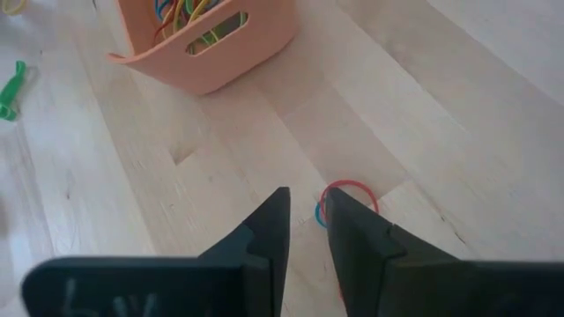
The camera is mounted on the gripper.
Not the pixel distance, the real one: how far is the surface at (204, 214) from the orange plastic bin located at (255, 44)?
Options: 23.5 centimetres | 7.6 centimetres | 41.4 centimetres | 13.4 centimetres
13.4 centimetres
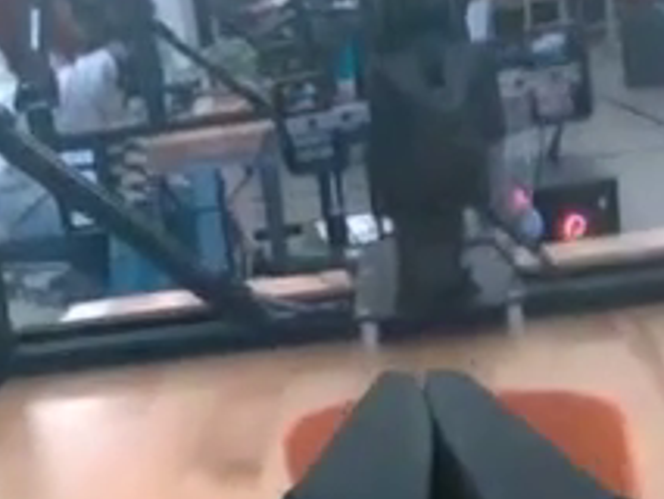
Not the pixel distance, the real one: how far is the surface at (126, 447) from the surface at (462, 341)?
Options: 55.6 centimetres | 25.7 centimetres | 120.3 centimetres
25.7 centimetres
